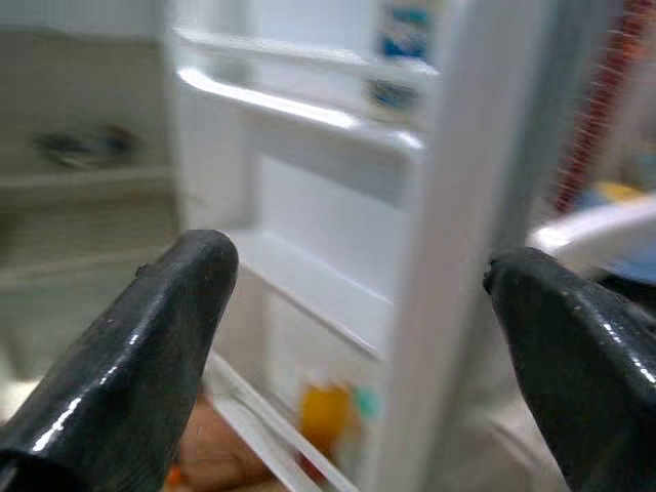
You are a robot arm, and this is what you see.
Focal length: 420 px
the point at (571, 477)/the point at (329, 379) farther from lens - the point at (329, 379)
distance camera to the point at (349, 417) - 494 mm
the point at (191, 309) observed depth - 75 mm
